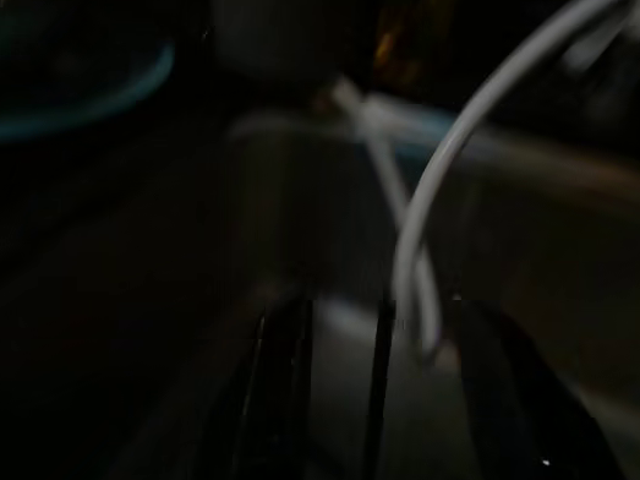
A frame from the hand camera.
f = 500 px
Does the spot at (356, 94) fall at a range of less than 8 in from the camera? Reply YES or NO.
NO

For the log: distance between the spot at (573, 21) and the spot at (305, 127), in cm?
Somewhere around 18.3 cm.

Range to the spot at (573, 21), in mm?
About 208 mm from the camera.

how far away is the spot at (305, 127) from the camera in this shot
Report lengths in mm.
That's 345 mm.

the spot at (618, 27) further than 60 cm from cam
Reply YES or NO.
NO

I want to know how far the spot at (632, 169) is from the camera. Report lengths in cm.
28.1 cm from the camera.

